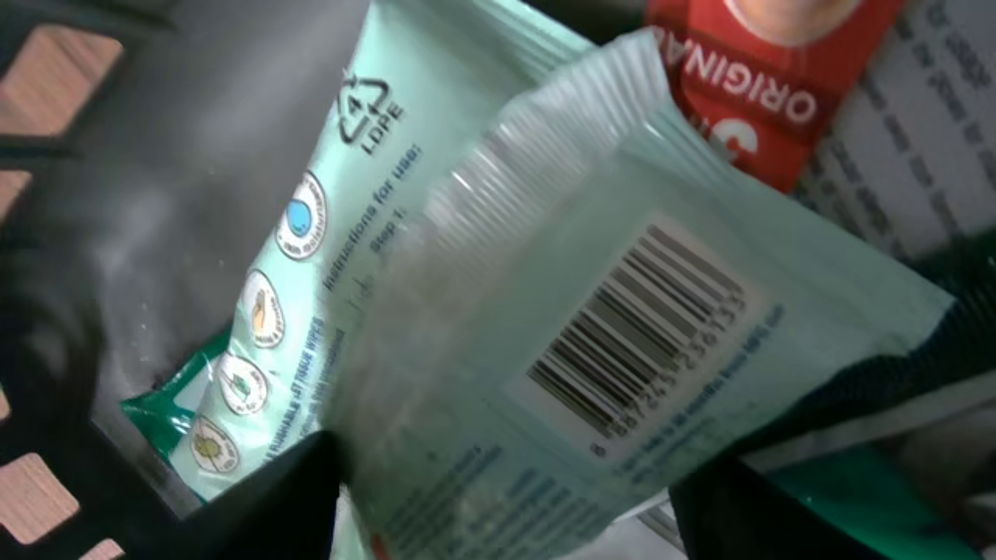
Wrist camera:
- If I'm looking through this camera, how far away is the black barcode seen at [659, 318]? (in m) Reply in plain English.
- The z-distance from the camera to the black barcode seen at [659, 318] is 0.069 meters.
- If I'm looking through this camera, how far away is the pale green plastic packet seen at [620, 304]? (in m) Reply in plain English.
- The z-distance from the camera to the pale green plastic packet seen at [620, 304] is 0.070 meters.
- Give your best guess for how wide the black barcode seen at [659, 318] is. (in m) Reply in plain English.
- The estimated width of the black barcode seen at [659, 318] is 0.017 meters.
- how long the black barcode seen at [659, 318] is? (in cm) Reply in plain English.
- At its longest, the black barcode seen at [659, 318] measures roughly 3.0 centimeters.
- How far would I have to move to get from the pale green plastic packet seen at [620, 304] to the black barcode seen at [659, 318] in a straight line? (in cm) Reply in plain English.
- In the real scene, the pale green plastic packet seen at [620, 304] and the black barcode seen at [659, 318] are separated by 0.6 centimeters, point to point.
